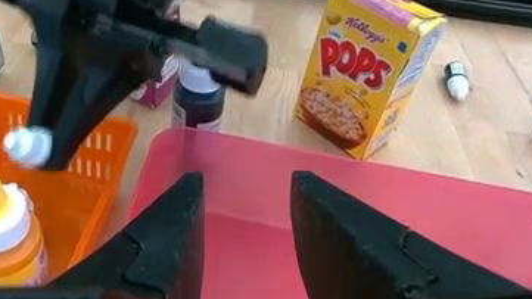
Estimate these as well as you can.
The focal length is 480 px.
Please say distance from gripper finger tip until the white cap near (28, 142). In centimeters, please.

14.9 cm.

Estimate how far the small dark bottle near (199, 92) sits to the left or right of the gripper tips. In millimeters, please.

Left 11 mm.

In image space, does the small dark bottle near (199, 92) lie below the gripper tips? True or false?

False.

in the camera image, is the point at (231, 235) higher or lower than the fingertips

Lower.

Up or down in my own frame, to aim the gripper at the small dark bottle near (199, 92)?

Down.

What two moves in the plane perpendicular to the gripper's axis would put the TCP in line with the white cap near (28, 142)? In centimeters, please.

Left 9.3 cm / down 3.9 cm.

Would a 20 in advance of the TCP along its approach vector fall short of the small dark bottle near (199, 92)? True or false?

False.

